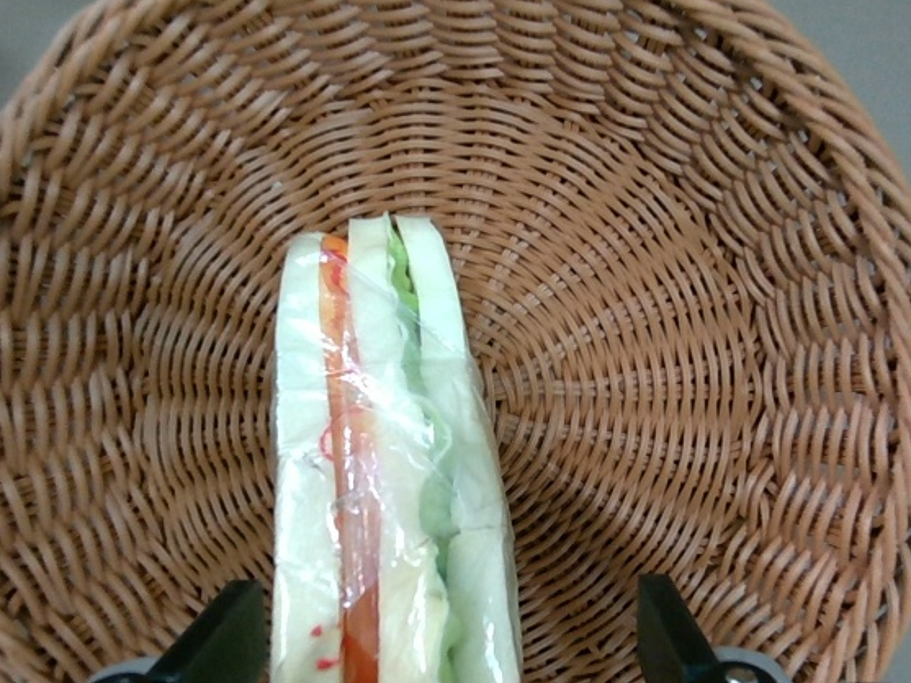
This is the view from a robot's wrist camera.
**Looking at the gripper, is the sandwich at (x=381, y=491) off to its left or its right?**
left

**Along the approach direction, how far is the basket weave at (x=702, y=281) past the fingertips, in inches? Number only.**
2.6

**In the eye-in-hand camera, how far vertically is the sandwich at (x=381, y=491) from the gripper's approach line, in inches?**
up: 1.1

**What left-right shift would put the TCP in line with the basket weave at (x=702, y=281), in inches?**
right: 3.3

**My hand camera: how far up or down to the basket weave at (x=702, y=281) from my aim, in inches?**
up: 2.6

